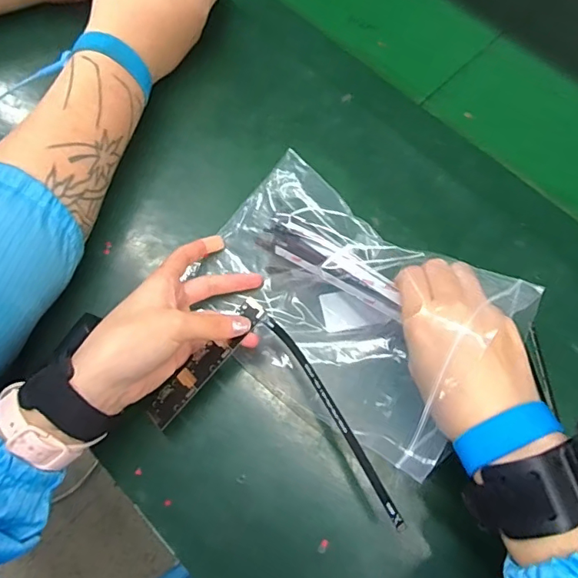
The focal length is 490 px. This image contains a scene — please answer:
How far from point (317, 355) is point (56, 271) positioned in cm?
20.1

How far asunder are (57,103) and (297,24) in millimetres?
246

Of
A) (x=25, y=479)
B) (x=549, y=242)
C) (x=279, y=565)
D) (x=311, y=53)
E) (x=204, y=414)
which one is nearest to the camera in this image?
(x=25, y=479)

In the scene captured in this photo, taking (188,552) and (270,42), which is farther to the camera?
(270,42)

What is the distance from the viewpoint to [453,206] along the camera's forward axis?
1.350ft

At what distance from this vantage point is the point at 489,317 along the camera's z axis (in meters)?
0.288

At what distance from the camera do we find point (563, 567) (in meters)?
0.231

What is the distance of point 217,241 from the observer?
39.9 cm

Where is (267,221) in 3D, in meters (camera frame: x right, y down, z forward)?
(-0.017, -0.053, 0.392)

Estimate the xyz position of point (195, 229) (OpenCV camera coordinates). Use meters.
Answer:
(-0.078, -0.050, 0.413)

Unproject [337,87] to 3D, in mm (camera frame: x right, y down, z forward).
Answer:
(44, -186, 457)

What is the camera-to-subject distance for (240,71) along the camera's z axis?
46.1 centimetres

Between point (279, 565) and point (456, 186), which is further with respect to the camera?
point (456, 186)

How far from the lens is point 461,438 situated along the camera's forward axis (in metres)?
0.275

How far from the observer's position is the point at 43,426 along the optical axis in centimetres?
29.0

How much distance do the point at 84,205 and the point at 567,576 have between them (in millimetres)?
377

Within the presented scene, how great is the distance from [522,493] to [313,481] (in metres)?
0.144

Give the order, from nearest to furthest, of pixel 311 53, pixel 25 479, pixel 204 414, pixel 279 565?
pixel 25 479 < pixel 279 565 < pixel 204 414 < pixel 311 53

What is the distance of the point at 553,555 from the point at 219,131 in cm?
38.9

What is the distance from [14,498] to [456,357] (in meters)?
0.269

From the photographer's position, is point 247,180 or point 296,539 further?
point 247,180

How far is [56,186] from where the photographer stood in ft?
1.175

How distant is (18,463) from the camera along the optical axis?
0.288 m
